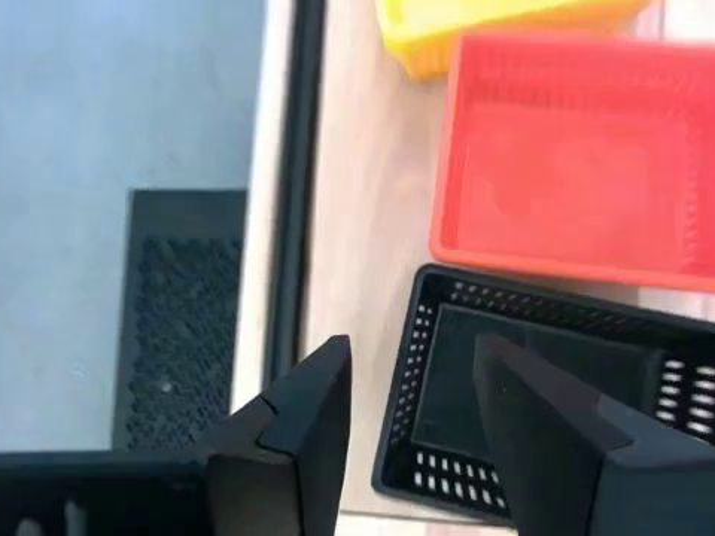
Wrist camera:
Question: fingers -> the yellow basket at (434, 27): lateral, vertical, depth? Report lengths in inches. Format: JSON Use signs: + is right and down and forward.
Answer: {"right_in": 0.9, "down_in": -3.5, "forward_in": 6.9}

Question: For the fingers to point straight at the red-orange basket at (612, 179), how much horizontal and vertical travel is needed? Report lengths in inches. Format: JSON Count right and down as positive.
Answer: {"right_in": 5.2, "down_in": -0.4}

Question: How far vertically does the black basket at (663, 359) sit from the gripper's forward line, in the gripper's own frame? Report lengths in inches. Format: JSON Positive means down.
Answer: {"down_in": 3.2}

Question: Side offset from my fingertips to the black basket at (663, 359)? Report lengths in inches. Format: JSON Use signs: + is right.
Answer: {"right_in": 6.0}

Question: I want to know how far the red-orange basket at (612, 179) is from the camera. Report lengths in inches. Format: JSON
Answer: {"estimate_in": 11.0}

